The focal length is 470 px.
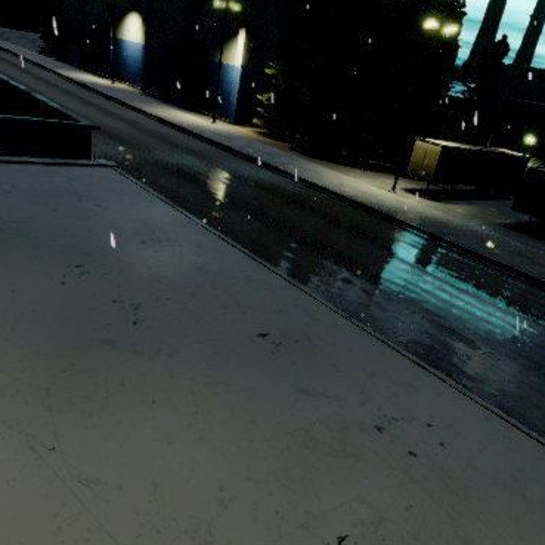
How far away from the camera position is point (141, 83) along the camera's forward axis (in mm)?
63704

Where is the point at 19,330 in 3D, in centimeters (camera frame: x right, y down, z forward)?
(-128, 31, 248)

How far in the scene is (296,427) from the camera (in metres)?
2.11

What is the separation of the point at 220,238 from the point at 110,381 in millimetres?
2304

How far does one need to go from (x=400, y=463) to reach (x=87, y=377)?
1.49 meters

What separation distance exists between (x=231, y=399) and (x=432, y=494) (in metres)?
0.99

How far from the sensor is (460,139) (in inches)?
1808

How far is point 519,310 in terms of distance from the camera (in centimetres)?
1637

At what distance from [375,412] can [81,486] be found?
4.52 feet

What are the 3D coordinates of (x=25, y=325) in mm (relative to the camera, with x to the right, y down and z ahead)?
(-1278, 290, 2525)

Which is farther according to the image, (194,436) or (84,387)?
(84,387)

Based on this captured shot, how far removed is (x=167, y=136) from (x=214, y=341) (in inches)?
1410

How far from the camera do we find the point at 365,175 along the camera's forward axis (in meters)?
37.2

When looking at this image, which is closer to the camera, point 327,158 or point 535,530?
point 535,530

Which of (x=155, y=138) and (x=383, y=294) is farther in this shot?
(x=155, y=138)

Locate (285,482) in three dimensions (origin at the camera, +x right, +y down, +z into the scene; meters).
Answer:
(0.05, 0.84, 1.80)

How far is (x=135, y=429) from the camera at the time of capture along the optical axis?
76.6 inches

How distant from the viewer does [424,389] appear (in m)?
2.60

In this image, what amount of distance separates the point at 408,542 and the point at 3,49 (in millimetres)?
95711

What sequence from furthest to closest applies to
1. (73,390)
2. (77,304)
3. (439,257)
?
1. (439,257)
2. (77,304)
3. (73,390)

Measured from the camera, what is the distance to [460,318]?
14794mm

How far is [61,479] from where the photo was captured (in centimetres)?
166

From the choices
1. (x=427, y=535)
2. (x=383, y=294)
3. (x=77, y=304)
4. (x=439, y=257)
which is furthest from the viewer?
(x=439, y=257)
